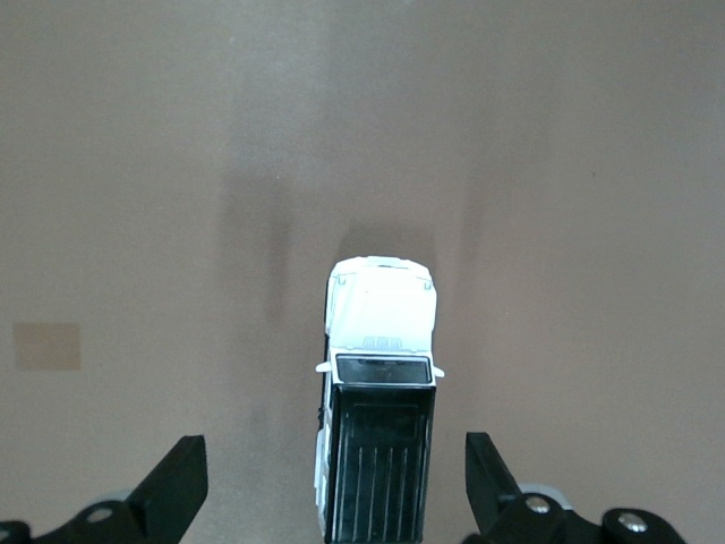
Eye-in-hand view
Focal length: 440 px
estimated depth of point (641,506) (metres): 0.253
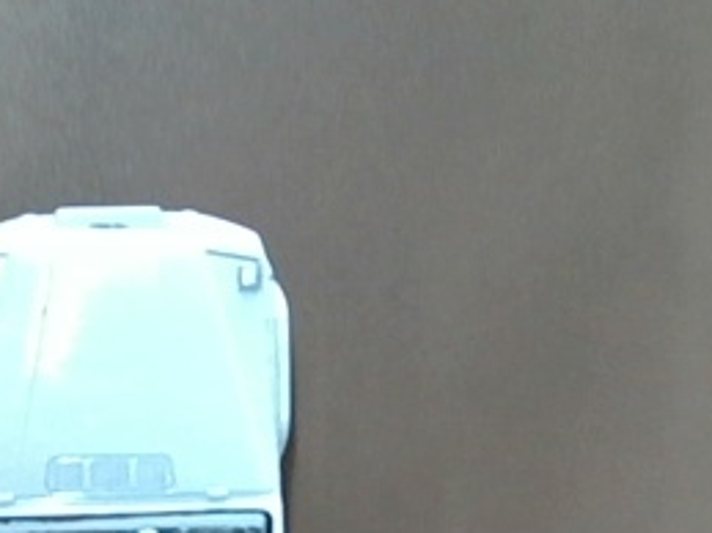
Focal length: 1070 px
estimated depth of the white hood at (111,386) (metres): 0.134
